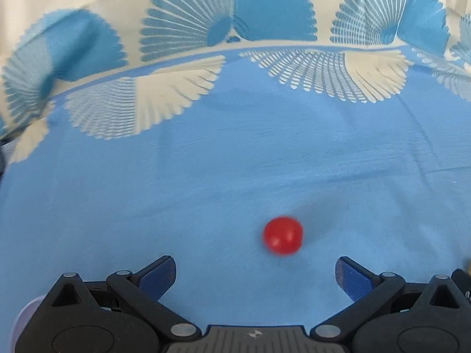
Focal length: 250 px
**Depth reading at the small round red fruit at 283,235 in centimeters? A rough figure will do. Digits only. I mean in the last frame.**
18

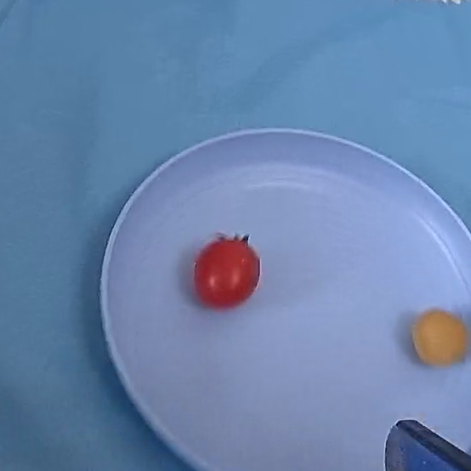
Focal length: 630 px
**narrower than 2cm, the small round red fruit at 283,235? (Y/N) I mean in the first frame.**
N.

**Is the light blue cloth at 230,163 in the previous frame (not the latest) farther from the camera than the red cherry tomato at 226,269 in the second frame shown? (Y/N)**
N.

